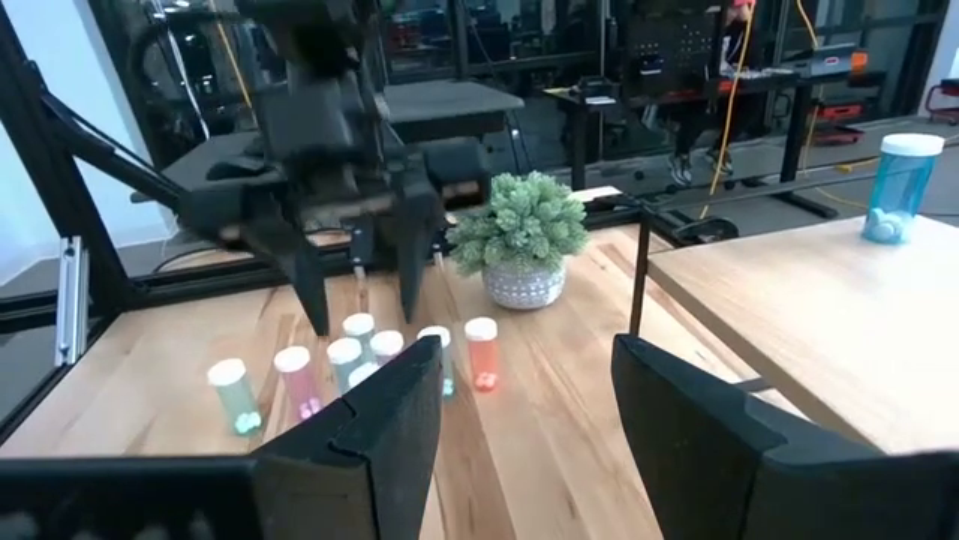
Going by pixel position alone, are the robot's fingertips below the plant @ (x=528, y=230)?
yes

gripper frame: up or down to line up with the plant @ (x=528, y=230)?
down

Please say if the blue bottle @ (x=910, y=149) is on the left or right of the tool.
right

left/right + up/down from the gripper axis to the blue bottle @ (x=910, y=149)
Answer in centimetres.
23.1cm to the right, then 2.3cm up

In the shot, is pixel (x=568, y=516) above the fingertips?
no

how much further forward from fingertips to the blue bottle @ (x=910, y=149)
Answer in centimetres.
18.8cm

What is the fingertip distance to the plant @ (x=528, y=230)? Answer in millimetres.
373mm

